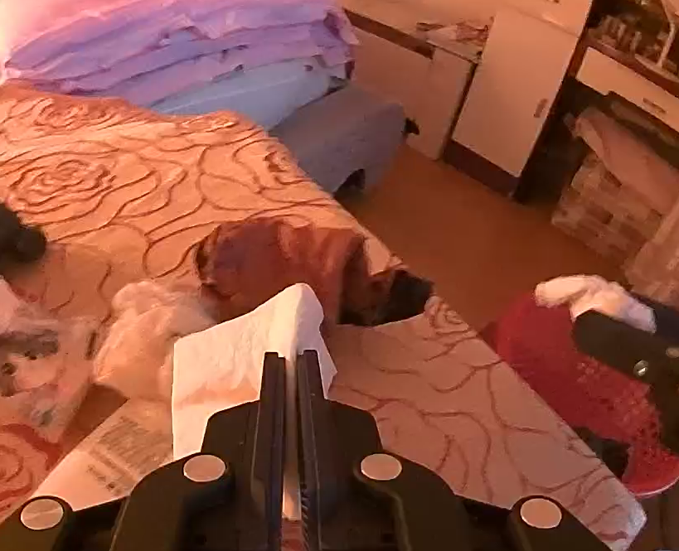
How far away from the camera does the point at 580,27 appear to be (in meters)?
1.256

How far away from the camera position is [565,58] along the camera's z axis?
1334 mm

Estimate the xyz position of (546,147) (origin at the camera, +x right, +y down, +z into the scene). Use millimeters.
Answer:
(736, -436, 1656)

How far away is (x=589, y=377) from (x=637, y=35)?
1433 millimetres

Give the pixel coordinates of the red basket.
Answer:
(573, 365)

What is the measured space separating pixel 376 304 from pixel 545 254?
1.415m

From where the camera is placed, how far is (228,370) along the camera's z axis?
129mm

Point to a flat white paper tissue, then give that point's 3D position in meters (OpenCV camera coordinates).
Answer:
(234,365), at (-0.027, 0.023, 0.129)

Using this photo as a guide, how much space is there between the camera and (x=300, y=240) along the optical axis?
0.748 ft

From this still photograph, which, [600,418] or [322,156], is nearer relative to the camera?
[600,418]

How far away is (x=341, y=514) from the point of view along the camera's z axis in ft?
0.244

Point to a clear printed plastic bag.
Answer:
[9,347]

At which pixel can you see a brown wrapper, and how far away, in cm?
[283, 258], 22.6 cm

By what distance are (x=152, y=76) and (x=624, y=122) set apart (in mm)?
1502

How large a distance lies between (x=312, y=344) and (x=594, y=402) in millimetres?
428

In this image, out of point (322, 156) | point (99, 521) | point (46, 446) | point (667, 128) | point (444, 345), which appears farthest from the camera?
point (667, 128)

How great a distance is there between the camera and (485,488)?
0.224m

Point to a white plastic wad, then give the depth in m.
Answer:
(142,331), 0.177 m

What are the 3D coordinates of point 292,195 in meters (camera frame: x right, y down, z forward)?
(-0.033, -0.057, 0.358)

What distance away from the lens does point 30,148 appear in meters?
0.330

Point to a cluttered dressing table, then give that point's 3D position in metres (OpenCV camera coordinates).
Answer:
(665, 42), at (1.014, -0.674, 1.204)

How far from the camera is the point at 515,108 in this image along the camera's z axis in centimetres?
152.0

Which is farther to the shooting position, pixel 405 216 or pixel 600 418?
pixel 405 216
